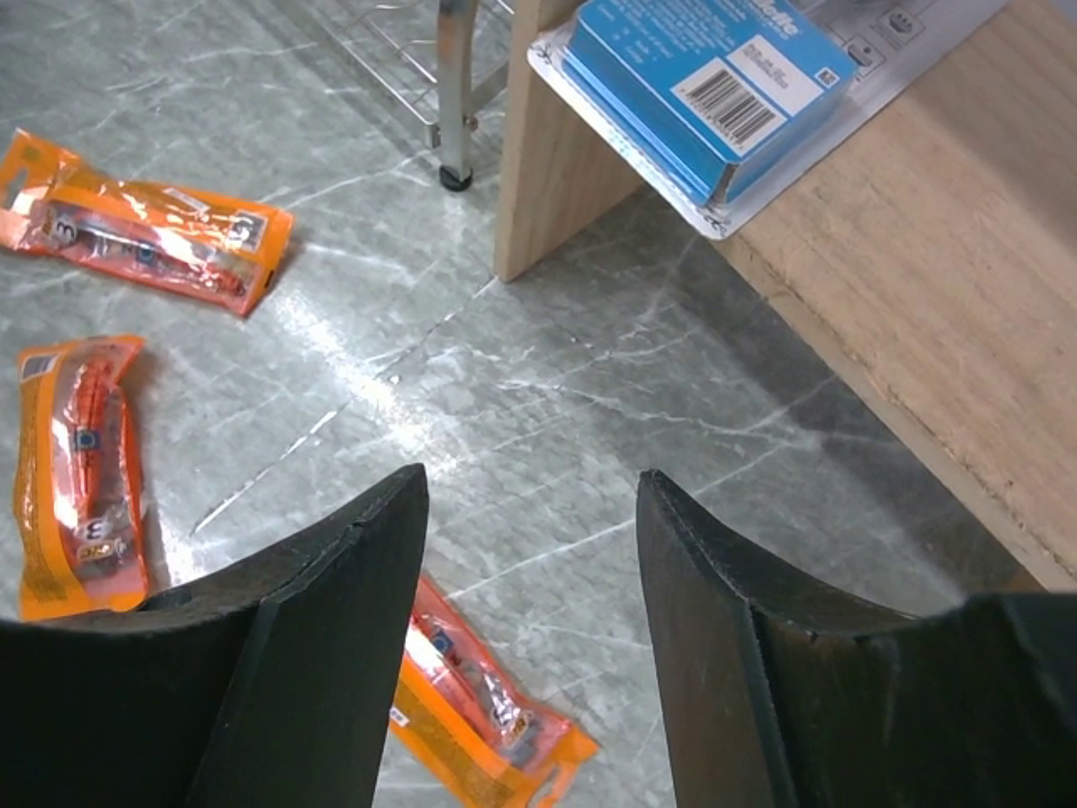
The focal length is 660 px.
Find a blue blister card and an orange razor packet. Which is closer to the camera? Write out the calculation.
Blue blister card: at (716, 85), depth ≈ 22.6 cm
Orange razor packet: at (204, 244), depth ≈ 41.5 cm
Compare the depths: 22.6 < 41.5
Answer: blue blister card
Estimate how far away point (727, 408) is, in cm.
44.8
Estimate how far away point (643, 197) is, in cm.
48.8
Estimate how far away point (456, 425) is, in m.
0.423
